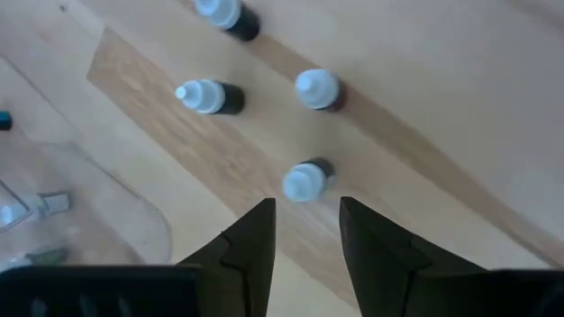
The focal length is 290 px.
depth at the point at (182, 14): 20 cm
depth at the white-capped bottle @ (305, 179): 13 cm
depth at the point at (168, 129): 21 cm
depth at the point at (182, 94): 14 cm
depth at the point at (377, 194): 16 cm
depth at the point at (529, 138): 13 cm
